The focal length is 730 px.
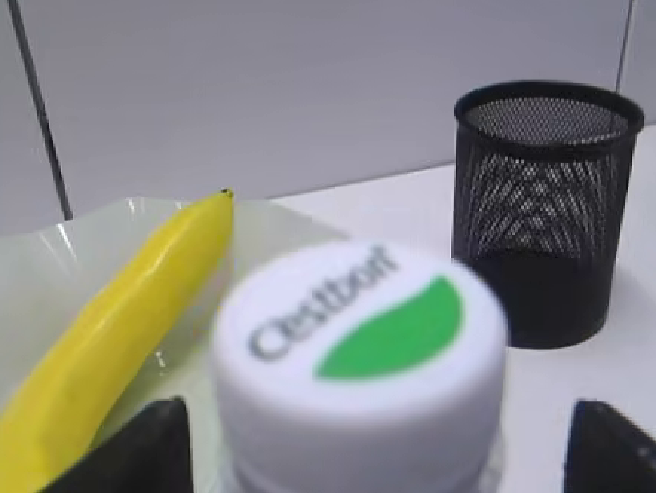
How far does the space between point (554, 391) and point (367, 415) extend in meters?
0.26

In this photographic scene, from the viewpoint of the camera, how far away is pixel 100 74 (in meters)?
0.42

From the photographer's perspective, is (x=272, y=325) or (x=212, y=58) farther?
(x=212, y=58)

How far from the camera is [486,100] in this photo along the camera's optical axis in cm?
34.6

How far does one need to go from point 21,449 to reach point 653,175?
16.17 inches

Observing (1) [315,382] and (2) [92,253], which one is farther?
(2) [92,253]

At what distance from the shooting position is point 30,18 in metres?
0.40

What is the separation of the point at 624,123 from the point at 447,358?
284mm

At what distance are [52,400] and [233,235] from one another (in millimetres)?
111

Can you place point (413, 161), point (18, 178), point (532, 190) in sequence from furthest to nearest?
point (413, 161)
point (18, 178)
point (532, 190)

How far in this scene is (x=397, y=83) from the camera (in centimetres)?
47.8

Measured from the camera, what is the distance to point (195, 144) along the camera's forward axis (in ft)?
1.50

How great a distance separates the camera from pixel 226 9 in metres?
0.42

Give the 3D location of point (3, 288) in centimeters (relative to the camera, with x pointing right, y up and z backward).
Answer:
(-14.3, -1.9, -33.0)

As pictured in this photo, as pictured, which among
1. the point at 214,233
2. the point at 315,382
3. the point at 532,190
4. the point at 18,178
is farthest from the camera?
the point at 18,178

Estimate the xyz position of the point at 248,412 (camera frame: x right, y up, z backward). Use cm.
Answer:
(-0.8, -1.7, -7.5)

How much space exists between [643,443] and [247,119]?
38.7cm

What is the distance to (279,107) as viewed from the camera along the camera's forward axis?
0.46m

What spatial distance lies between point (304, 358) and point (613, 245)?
0.28 m

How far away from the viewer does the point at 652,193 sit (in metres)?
0.46

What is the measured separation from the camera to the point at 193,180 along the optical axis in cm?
46.7

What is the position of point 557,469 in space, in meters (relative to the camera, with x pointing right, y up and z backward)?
(0.086, -0.084, -0.272)
